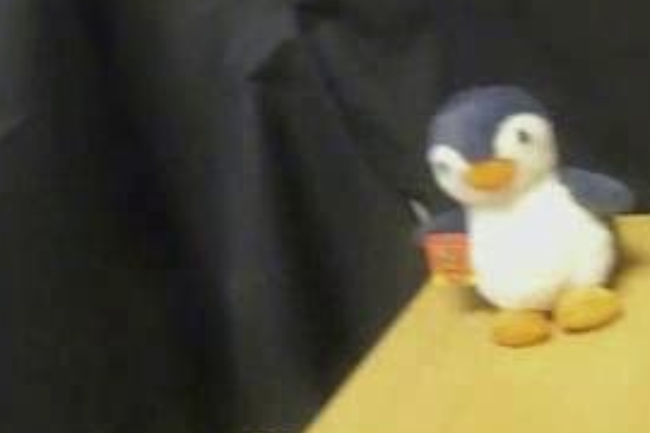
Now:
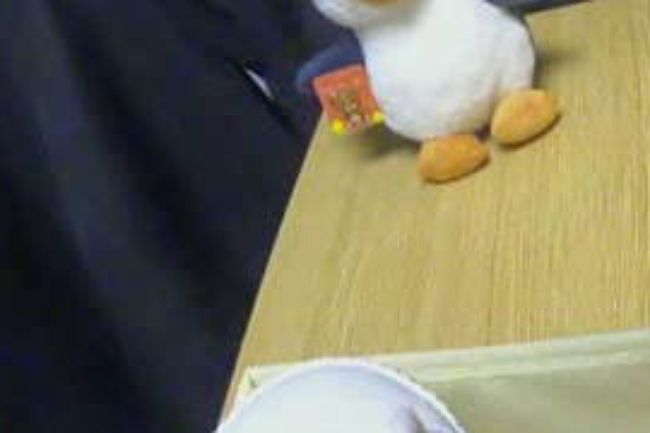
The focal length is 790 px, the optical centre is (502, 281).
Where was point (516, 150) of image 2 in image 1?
[575, 334]
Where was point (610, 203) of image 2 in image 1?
[622, 396]
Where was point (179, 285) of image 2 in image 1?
[299, 355]
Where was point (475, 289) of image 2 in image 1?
out of view
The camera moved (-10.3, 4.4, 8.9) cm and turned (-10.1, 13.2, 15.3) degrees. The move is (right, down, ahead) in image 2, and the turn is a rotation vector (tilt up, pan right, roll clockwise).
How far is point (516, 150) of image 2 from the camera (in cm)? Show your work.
In image 1: (575, 334)
Lens distortion: too large to triangulate
Depth ≈ 55.1 cm
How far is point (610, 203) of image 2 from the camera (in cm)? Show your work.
In image 1: (622, 396)
Lens distortion: too large to triangulate
Depth ≈ 49.3 cm
